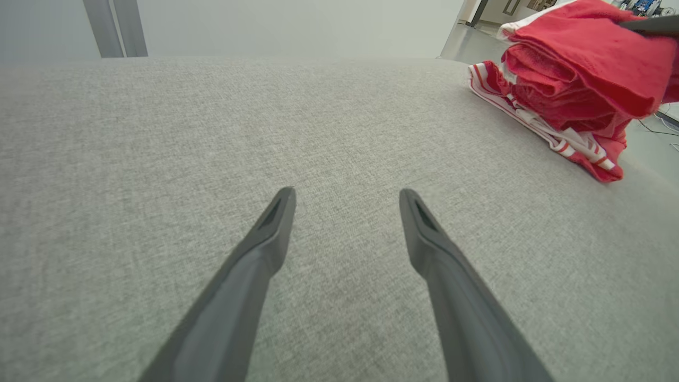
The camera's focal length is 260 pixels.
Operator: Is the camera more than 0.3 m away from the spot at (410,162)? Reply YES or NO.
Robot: NO
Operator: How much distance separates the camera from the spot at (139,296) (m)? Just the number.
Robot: 0.085
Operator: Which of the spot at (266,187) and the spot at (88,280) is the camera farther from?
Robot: spot at (266,187)
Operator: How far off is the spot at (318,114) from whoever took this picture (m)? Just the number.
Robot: 0.197
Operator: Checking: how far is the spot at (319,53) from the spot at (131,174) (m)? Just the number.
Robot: 0.672
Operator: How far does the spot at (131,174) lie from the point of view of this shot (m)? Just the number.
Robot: 0.120
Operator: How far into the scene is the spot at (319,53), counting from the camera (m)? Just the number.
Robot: 0.697
